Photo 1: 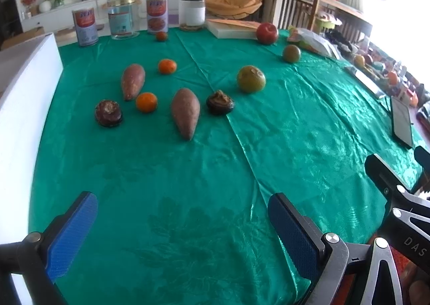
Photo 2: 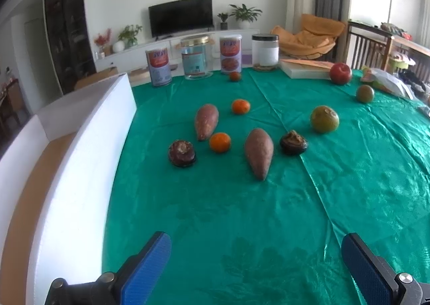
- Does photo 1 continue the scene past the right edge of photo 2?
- yes
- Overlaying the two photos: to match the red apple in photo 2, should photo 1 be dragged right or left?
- right
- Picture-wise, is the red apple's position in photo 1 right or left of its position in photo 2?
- left
